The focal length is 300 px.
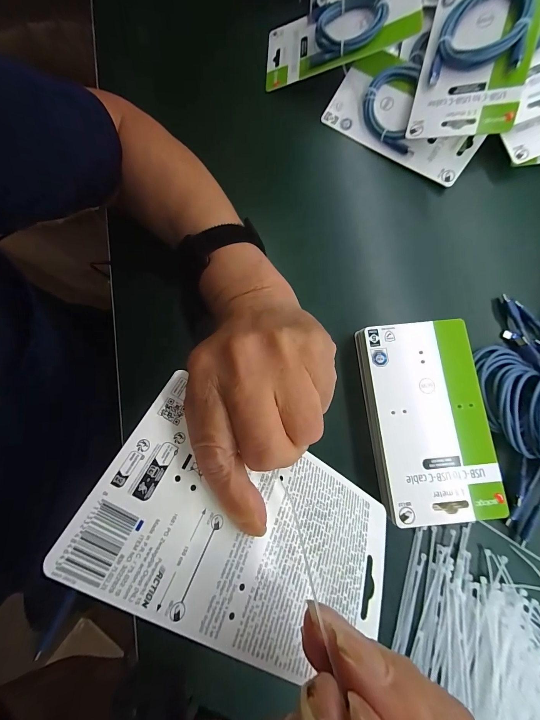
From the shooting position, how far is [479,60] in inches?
11.48

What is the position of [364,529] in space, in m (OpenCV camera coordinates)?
(0.060, 0.109, 0.203)

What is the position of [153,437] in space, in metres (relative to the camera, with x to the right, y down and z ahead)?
(-0.057, 0.037, 0.147)

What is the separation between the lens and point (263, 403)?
0.141 metres

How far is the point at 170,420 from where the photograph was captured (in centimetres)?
15.4

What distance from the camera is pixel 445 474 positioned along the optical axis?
0.279 metres

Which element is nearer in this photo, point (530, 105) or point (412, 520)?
point (412, 520)

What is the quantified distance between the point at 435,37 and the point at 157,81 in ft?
1.401

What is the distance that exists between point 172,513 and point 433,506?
9.38 inches

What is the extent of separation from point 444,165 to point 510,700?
50.7 centimetres

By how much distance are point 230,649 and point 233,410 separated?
0.103 meters

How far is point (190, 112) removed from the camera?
54.0 cm

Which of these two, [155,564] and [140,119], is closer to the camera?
[155,564]

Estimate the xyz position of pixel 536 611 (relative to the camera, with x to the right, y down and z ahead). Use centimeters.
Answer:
(23.7, 22.2, 28.9)

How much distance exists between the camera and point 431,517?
0.274 meters

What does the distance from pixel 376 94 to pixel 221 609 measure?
0.494 m

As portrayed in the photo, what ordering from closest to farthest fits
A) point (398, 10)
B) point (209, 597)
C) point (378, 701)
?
point (378, 701), point (209, 597), point (398, 10)

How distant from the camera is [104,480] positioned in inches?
5.15

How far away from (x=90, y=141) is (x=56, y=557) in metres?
0.285

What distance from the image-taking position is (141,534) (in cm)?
13.2

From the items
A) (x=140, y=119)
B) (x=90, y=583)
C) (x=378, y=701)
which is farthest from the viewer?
(x=140, y=119)

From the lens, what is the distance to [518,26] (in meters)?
0.273

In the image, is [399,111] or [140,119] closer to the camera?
[140,119]
